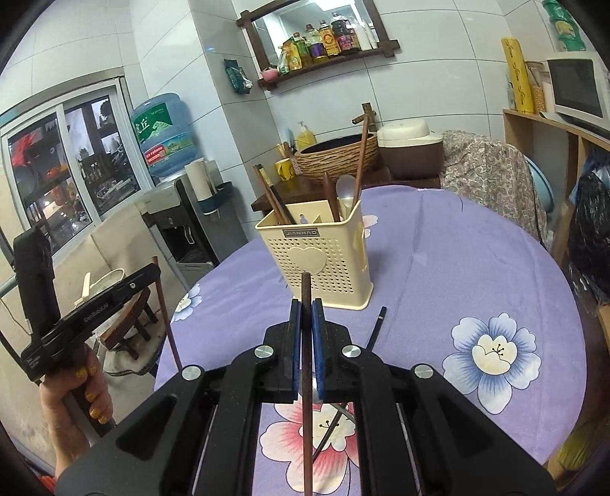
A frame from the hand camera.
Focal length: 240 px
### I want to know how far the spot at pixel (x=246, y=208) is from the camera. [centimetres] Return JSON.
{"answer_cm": 114.8}

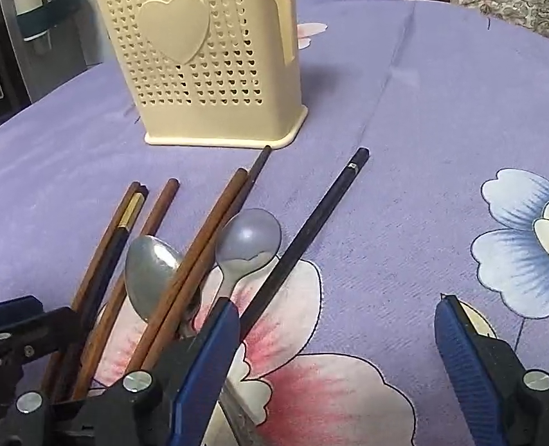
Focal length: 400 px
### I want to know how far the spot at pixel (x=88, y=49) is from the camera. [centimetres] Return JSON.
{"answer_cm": 96.5}

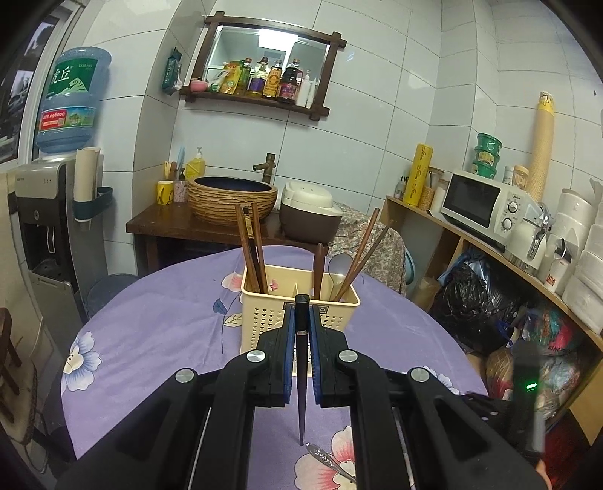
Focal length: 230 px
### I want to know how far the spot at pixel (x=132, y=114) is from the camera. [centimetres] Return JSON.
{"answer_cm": 56.0}

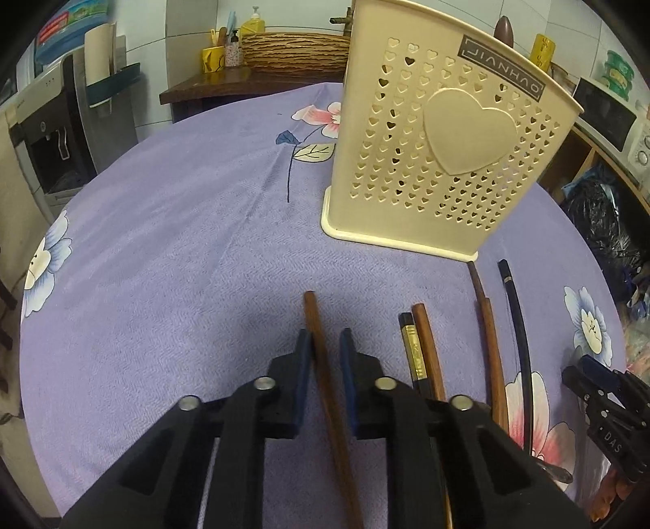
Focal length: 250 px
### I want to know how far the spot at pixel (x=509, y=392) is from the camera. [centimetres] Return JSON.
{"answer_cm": 12.0}

